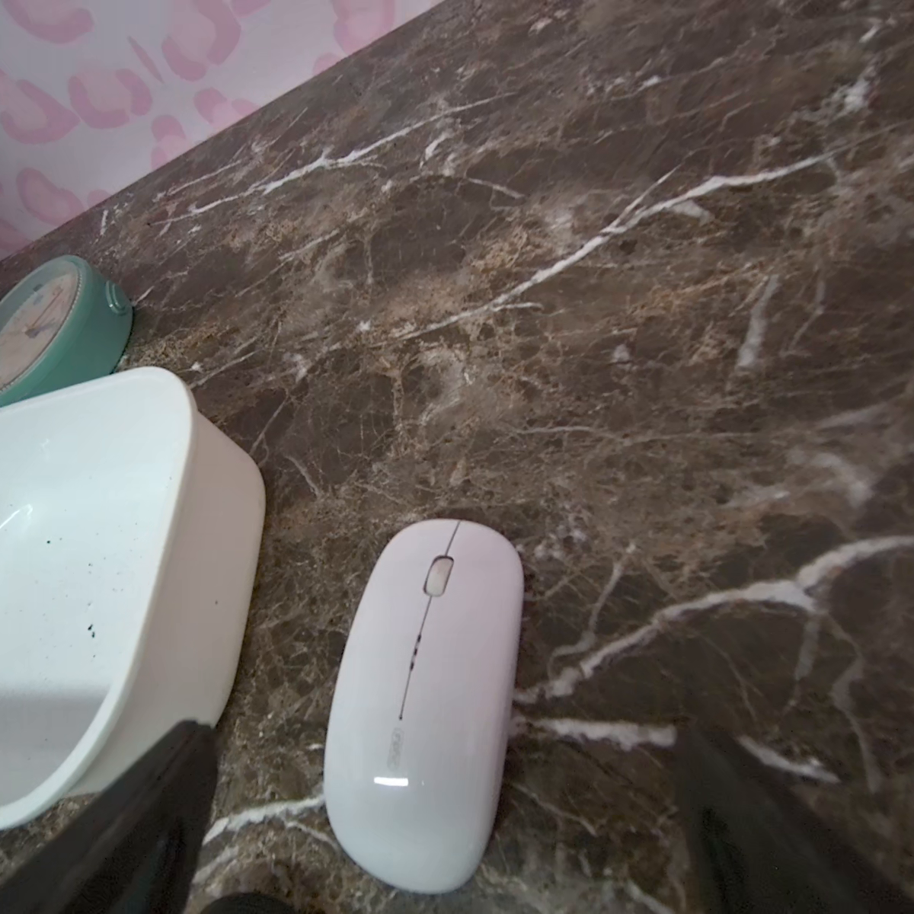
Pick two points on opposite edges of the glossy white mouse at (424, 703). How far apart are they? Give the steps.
True size ≈ 5.8 cm
Edges: (335, 690), (510, 717)
Apparent size = √((510 - 335)² + (717 - 690)²) = 177 px
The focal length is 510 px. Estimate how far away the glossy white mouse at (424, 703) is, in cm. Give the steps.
Depth = focal length × true size / apparent size = 510 × 5.8 / 177 = 16.7 cm
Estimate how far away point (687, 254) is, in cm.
22.5
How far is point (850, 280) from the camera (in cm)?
19.3
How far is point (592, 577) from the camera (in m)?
0.185
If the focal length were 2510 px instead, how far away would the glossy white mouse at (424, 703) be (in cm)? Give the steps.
Depth = focal length × true size / apparent size = 2510 × 5.8 / 177 = 82.2 cm
